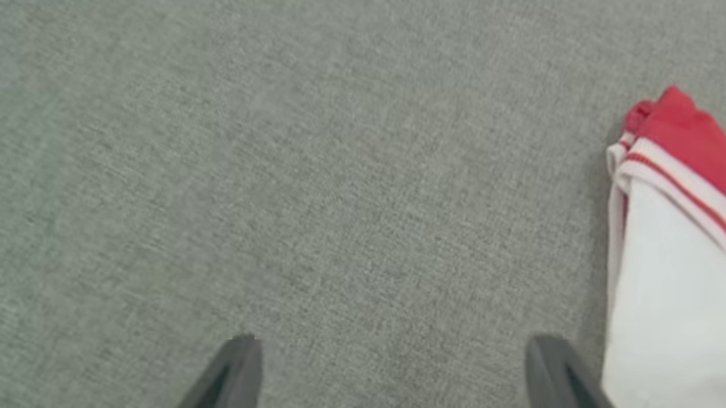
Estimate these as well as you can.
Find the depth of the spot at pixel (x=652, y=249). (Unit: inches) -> Looks like 6.5 in.
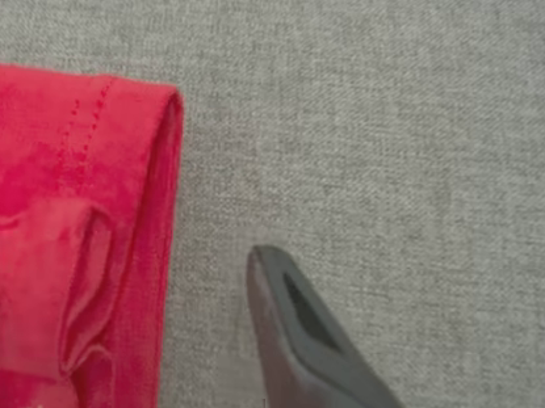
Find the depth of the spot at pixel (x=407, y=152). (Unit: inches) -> Looks like 5.8 in.
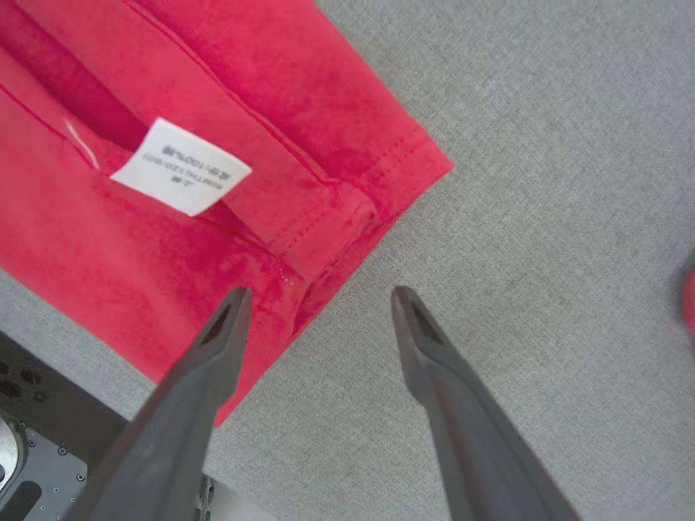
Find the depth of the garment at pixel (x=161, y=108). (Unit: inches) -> Looks like 4.0 in.
